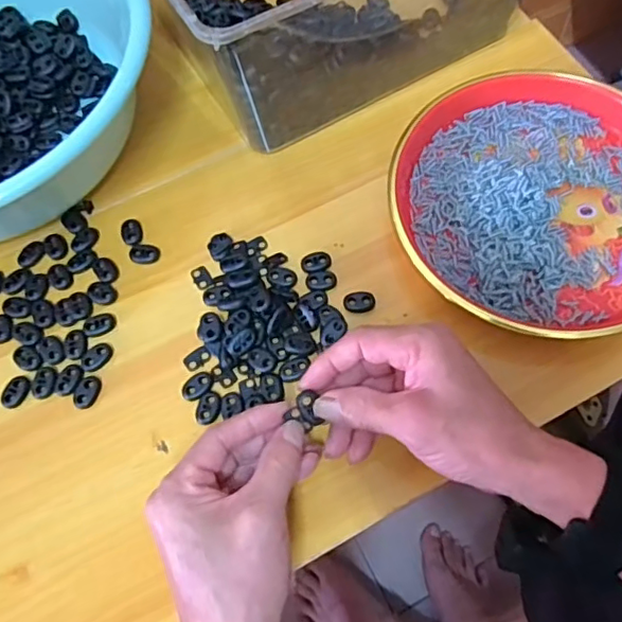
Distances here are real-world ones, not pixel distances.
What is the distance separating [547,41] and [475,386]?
342 millimetres

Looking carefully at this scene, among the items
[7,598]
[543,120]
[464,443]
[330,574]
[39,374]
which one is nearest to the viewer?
[464,443]

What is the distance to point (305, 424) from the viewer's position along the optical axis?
35.9 centimetres

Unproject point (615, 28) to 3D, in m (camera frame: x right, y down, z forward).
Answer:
(0.530, -0.494, 1.012)

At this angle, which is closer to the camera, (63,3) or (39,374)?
(39,374)

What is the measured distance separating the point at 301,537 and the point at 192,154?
29.7cm

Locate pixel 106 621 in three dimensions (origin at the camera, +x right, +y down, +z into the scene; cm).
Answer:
(-11.7, 17.8, 36.1)

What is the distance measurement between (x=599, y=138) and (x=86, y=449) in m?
0.43

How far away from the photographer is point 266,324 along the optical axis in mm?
410

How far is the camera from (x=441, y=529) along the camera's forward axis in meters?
0.81

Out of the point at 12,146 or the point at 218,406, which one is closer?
the point at 218,406

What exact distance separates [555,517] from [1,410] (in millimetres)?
344

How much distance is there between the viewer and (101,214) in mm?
461

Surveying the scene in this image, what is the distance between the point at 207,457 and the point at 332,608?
51.2cm

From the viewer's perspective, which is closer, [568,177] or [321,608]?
[568,177]

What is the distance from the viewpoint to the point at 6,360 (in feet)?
1.37

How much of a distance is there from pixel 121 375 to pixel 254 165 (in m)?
0.19

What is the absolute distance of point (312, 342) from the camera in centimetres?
40.8

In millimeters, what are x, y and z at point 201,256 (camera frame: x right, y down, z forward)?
(-79, -40, 443)

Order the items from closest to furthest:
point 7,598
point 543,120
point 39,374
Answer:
point 7,598
point 39,374
point 543,120

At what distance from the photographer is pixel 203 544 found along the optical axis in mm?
306

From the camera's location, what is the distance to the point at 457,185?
17.48 inches

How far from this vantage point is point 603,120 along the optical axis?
45.5cm
